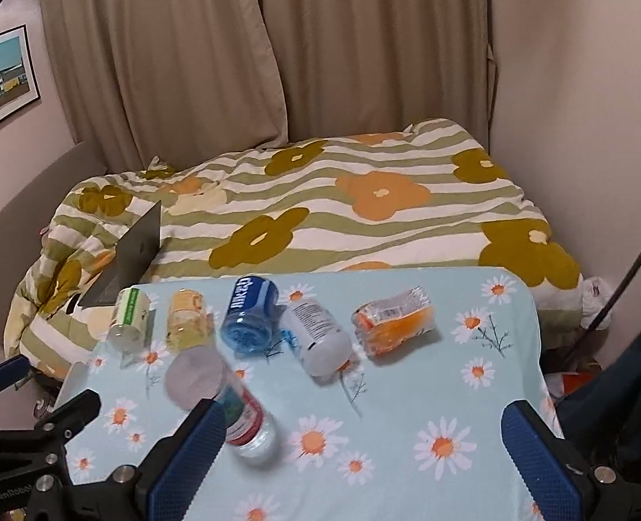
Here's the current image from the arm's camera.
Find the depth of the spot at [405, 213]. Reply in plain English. Measured from the camera, the spot at [405, 213] is 90.3 cm away.
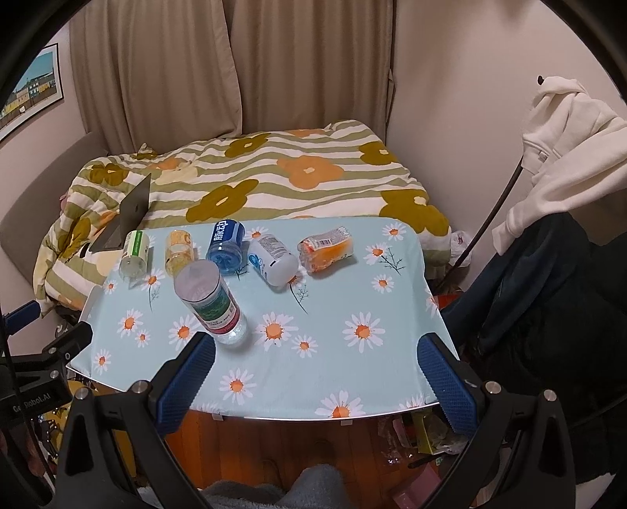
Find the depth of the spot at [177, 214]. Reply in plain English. Measured from the camera, the spot at [177, 214] is 83.6 cm away.
